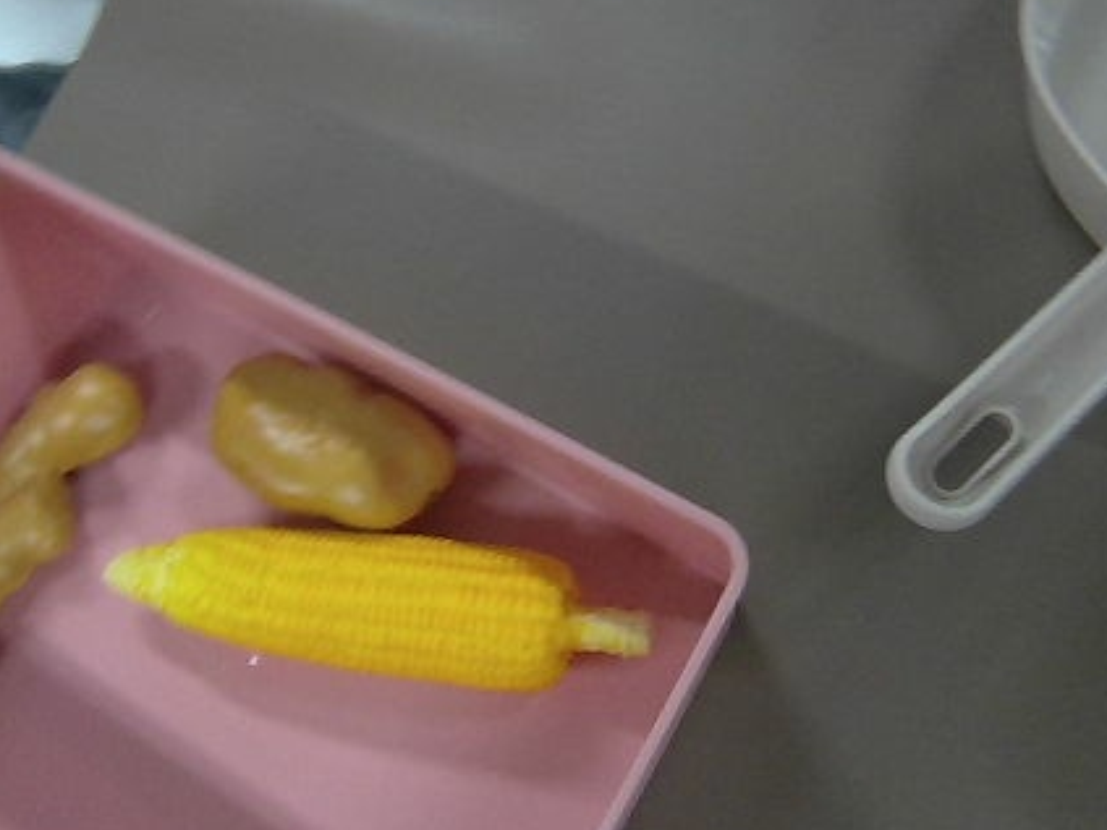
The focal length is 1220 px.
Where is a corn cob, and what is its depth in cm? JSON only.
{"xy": [420, 608], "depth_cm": 41.1}
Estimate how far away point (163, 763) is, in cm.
46.0
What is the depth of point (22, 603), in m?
0.491
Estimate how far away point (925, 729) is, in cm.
44.3
